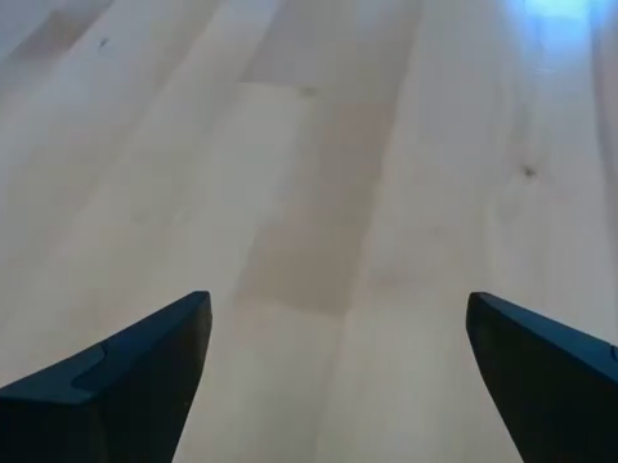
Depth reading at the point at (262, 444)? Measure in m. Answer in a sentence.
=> From the viewpoint of this photo, the point at (262, 444) is 0.140 meters away.
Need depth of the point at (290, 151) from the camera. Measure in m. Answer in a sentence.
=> The estimated depth of the point at (290, 151) from the camera is 0.213 meters.
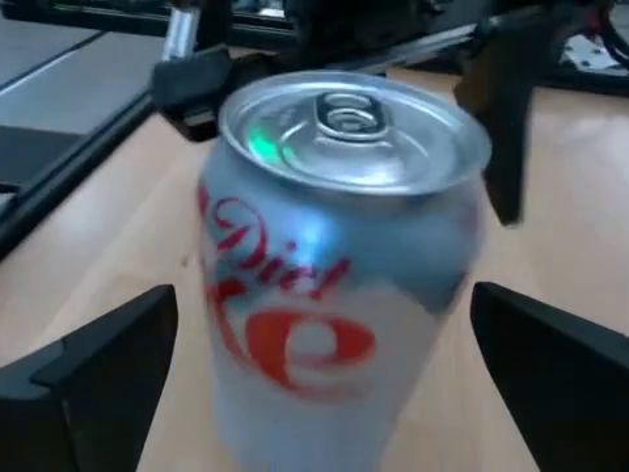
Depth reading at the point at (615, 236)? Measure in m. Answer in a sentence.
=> From the viewpoint of this photo, the point at (615, 236) is 0.282 meters away.
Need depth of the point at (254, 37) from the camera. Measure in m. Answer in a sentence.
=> The estimated depth of the point at (254, 37) from the camera is 0.492 meters.
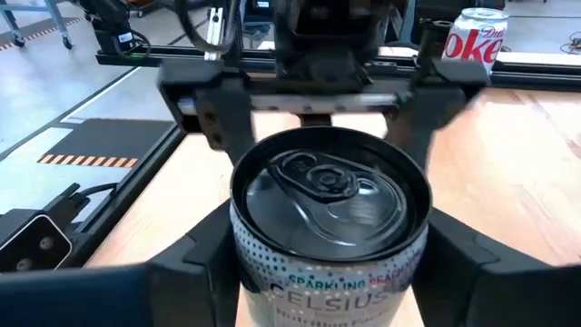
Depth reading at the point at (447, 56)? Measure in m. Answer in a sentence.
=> From the viewpoint of this photo, the point at (447, 56) is 0.411 meters away.
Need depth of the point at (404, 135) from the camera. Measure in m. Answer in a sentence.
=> The estimated depth of the point at (404, 135) from the camera is 0.168 meters.
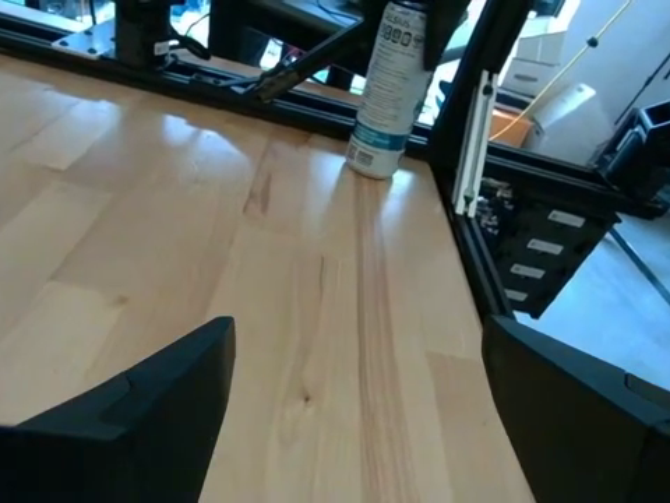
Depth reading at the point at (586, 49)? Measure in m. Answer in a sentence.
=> From the viewpoint of this photo, the point at (586, 49) is 2.727 meters away.
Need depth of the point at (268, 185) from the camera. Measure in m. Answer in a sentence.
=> The estimated depth of the point at (268, 185) from the camera is 0.403 meters.
